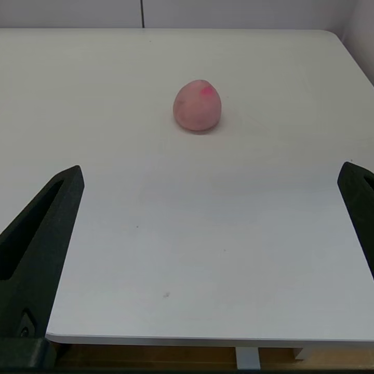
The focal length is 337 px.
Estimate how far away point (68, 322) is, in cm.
25.0
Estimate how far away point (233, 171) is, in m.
0.36
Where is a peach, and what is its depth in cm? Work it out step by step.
Pixel: (197, 106)
Endpoints: (197, 80), (197, 133)
Apparent size = 133 - 80 = 53 px
Real size ≈ 6.5 cm
Distance = focal length × real size / apparent size = 337 × 6.5 / 53 = 41.3 cm
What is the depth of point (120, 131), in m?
0.41
